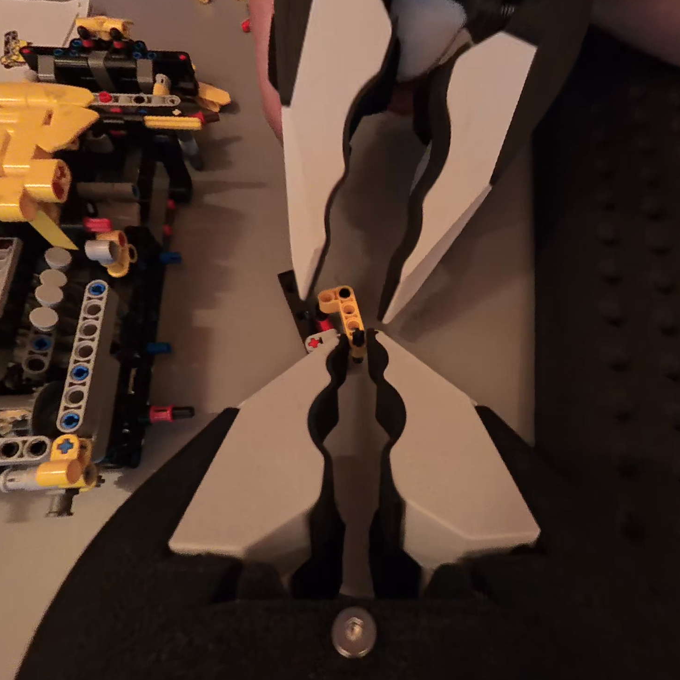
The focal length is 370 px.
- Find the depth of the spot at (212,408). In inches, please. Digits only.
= 6.5
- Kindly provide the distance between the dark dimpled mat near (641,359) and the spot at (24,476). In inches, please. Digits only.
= 9.0
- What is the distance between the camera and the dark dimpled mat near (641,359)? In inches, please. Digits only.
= 5.9
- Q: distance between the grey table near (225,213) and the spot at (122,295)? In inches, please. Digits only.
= 2.9
